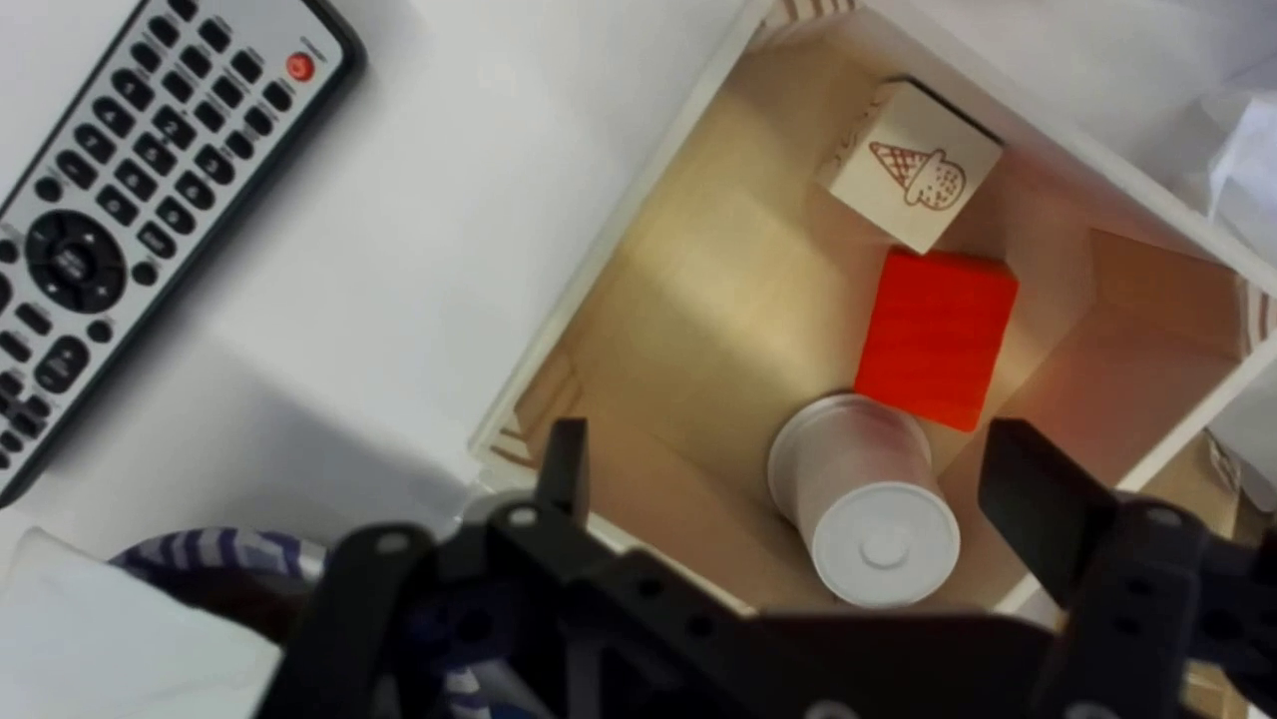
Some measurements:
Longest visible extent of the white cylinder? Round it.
6cm, roughly.
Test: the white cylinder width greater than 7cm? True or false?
false
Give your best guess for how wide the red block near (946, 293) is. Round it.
That'd be about 3cm.
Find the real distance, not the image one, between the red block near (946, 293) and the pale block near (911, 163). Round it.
Roughly 4cm in a straight line.
